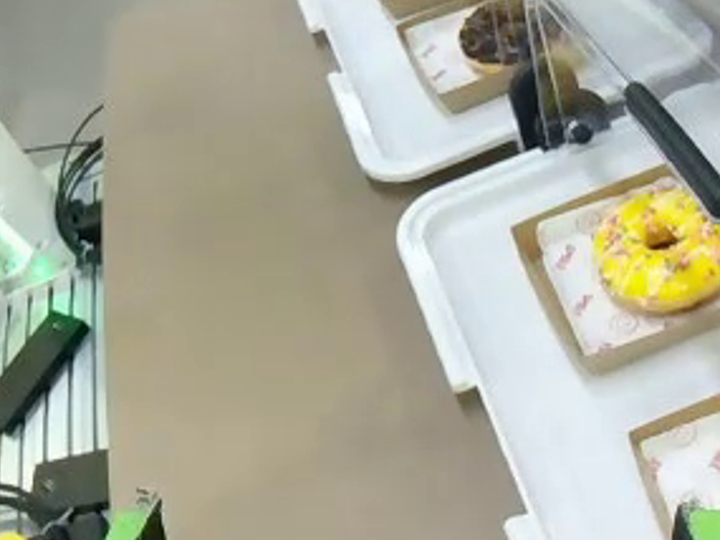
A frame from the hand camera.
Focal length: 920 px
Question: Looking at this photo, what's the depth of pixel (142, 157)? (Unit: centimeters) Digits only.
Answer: 89

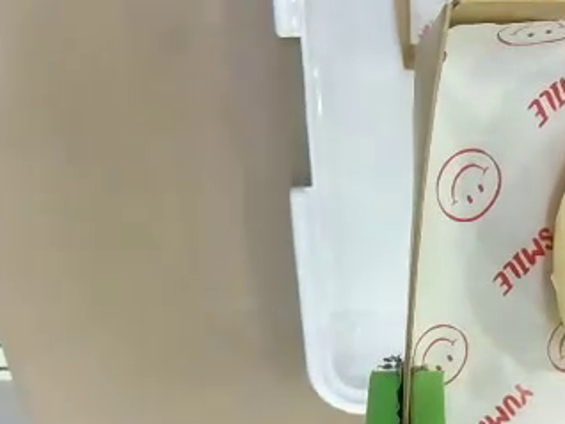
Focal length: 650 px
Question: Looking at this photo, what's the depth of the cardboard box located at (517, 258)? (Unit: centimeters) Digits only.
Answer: 18

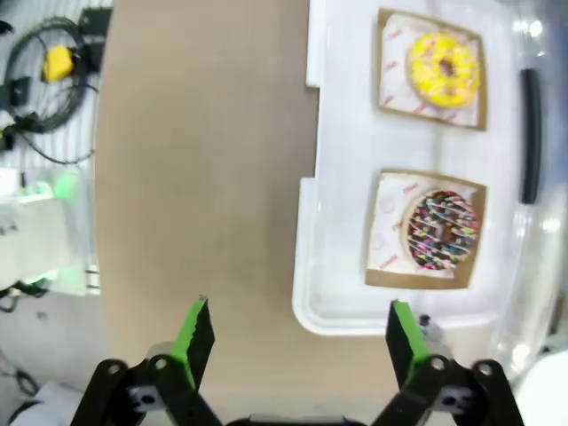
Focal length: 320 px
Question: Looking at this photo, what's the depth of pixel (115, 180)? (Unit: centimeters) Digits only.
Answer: 35

